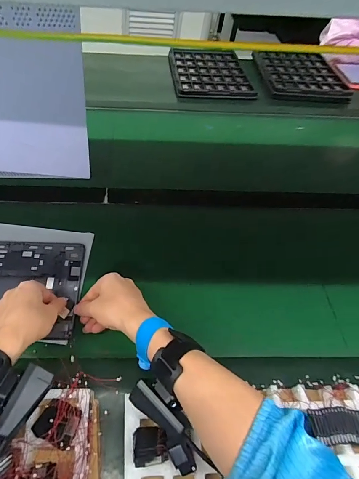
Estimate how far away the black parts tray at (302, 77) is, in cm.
97.1
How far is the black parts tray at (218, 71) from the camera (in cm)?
97.6
